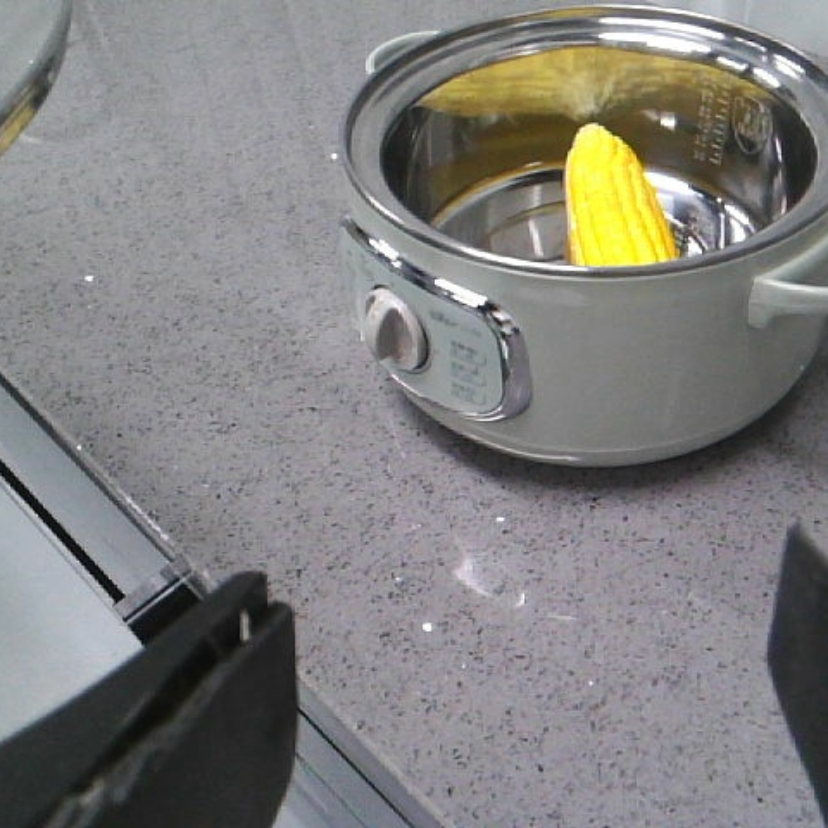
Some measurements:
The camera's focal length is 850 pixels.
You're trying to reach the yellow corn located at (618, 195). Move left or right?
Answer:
right
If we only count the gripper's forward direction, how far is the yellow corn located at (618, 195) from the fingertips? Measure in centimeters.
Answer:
33.7 centimeters
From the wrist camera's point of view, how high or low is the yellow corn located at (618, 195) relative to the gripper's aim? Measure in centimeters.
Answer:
1.4 centimeters up
